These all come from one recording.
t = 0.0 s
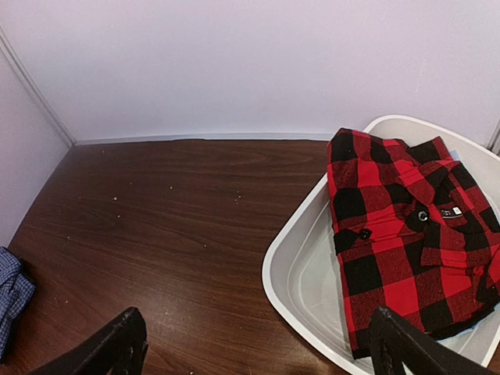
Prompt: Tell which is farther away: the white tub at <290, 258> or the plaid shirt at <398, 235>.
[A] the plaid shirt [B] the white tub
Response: B

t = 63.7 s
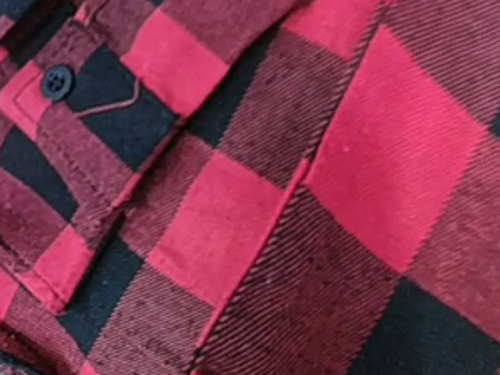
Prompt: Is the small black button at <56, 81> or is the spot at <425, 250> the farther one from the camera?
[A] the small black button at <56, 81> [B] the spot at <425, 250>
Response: A

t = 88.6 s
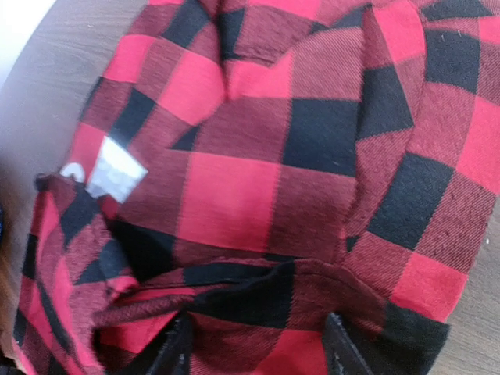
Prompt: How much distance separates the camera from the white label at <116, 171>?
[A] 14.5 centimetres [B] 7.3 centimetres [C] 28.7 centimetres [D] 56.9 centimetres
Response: A

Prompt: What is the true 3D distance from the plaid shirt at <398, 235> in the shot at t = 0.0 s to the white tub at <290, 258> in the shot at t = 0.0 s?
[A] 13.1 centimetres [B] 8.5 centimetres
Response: A

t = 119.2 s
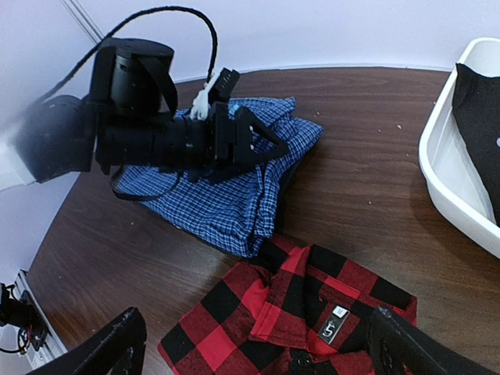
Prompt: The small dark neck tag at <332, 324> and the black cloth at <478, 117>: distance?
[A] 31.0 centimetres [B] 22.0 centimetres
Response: A

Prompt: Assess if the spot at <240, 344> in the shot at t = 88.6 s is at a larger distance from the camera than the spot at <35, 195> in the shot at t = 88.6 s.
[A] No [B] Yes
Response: A

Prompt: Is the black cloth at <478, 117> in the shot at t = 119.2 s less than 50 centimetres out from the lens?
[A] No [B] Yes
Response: B

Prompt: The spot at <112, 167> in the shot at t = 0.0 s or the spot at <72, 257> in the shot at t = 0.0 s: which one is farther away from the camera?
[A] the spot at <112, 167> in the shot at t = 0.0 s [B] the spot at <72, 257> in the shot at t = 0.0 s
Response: A

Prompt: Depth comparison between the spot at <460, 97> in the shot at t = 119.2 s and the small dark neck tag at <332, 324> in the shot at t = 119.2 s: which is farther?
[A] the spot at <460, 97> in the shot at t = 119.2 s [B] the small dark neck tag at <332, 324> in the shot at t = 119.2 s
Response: A

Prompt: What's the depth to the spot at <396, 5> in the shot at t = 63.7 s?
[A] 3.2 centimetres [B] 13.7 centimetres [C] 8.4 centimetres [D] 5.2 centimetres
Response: B

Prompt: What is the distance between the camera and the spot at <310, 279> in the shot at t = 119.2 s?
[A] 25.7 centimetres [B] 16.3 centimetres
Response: A

